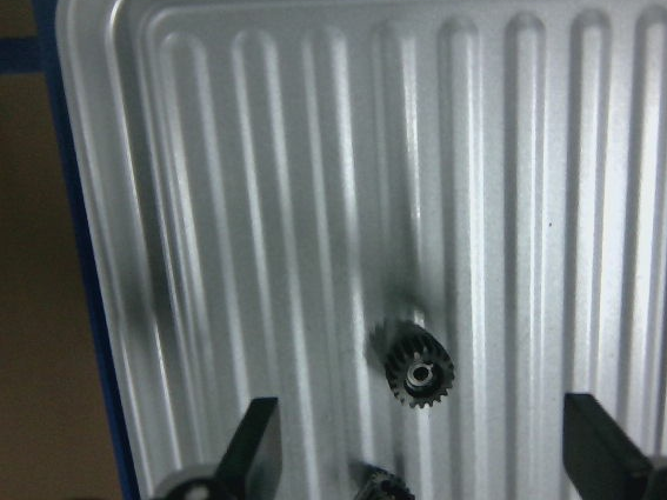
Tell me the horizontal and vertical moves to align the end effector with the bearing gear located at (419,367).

0.001 meters to the right, 0.007 meters up.

